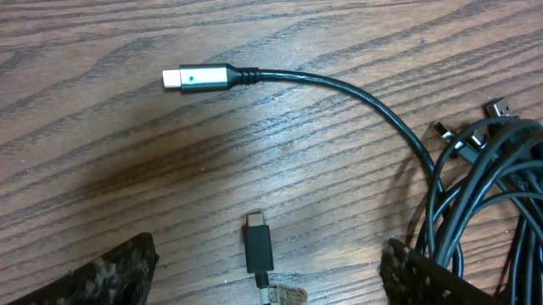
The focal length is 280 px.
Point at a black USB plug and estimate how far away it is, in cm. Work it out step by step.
Pixel: (259, 257)
Edge pixels: (246, 260), (272, 257)
Apparent span = √((272 - 246)² + (260 - 257)²) = 26 px
True span ≈ 1.2 cm
Depth = focal length × true span / apparent span = 280 × 1.2 / 26 = 12.9 cm
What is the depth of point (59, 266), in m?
0.126
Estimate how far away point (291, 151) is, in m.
0.141
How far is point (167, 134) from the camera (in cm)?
13.0
